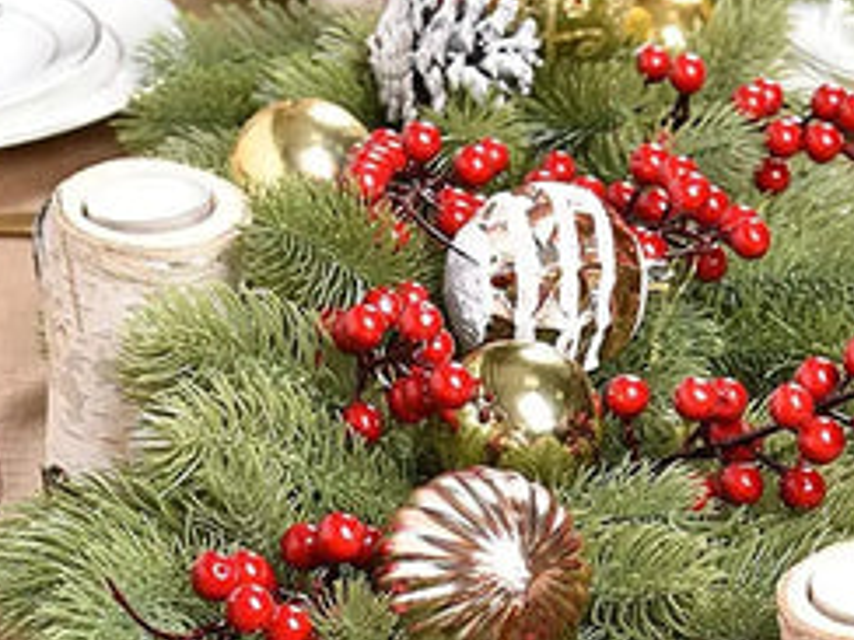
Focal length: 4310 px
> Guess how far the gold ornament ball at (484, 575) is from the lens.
Around 126 cm.
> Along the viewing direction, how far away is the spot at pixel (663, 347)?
Around 148 cm.
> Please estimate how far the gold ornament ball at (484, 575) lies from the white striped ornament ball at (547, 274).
Around 19 cm.
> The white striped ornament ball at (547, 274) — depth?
Around 142 cm.
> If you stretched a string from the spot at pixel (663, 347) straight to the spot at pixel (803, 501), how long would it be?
Around 11 cm.
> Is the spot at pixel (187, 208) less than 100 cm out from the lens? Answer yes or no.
No.
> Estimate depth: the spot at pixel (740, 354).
Around 151 cm.
